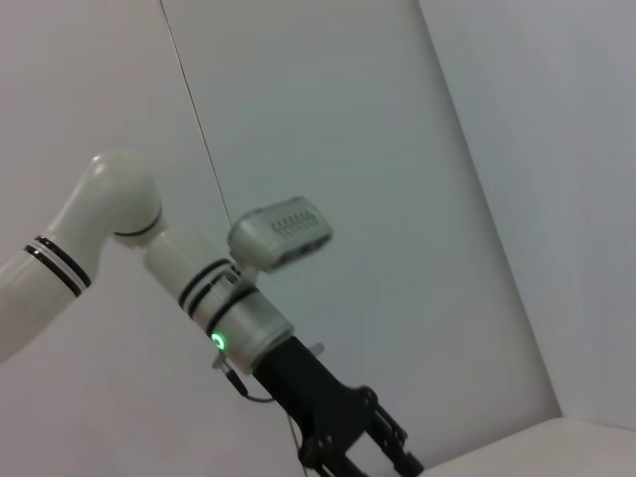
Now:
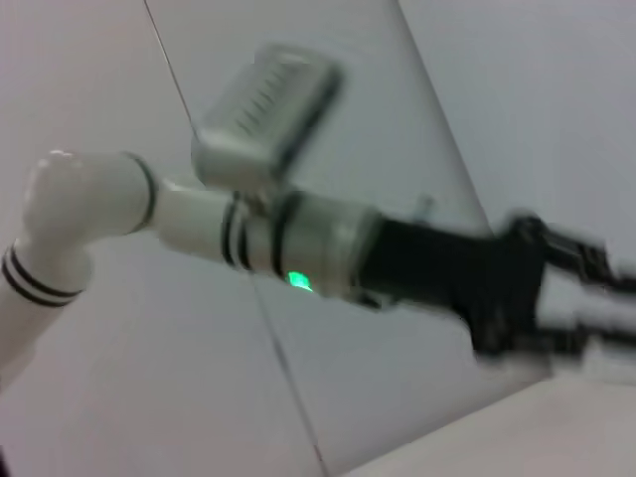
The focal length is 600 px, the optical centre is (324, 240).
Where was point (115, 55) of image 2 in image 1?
[118, 63]
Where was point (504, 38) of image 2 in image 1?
[518, 65]
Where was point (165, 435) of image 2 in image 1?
[146, 461]
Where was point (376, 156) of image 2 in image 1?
[380, 179]
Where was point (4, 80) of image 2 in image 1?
[2, 84]
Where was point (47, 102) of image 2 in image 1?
[44, 109]
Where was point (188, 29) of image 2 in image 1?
[194, 41]
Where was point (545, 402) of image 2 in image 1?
[545, 447]
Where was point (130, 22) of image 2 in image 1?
[135, 31]
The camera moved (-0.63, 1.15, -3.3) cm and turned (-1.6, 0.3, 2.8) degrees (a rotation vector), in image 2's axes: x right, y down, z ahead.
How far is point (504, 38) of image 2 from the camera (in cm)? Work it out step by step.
Same point in image 1: (518, 65)
Lens distortion: small
With the camera's turn undone = (518, 65) rotated by (1.6, -0.3, -2.8) degrees = (507, 38)
Disparity in x = 507 - 504 = 3 px, too small to triangulate
Depth ≈ 81.0 cm
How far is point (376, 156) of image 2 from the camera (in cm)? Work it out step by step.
Same point in image 1: (380, 179)
Lens distortion: small
With the camera's turn undone = (380, 179) rotated by (1.6, -0.3, -2.8) degrees = (374, 159)
Disparity in y = 159 - 156 = 3 px, too small to triangulate
Depth ≈ 99.1 cm
